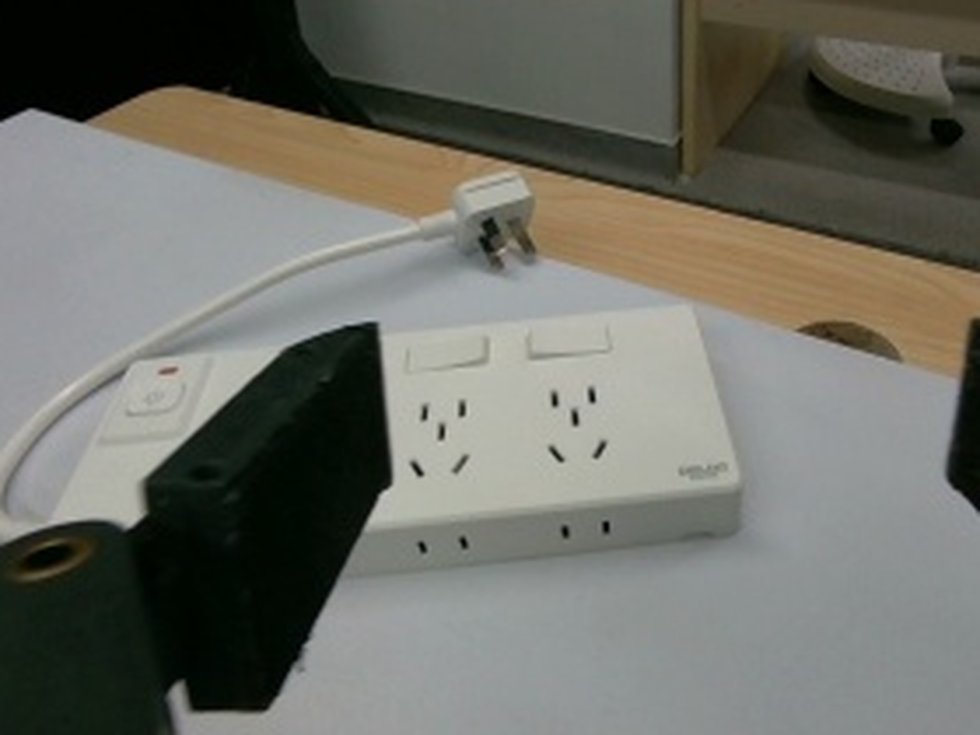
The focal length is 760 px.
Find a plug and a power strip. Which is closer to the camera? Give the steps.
Plug: at (488, 201), depth: about 33.7 cm
Power strip: at (561, 446), depth: about 24.0 cm
Compare the depths: 24.0 < 33.7
Closer to the camera: power strip
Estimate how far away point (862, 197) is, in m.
1.479
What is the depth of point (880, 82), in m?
1.616
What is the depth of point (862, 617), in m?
0.218
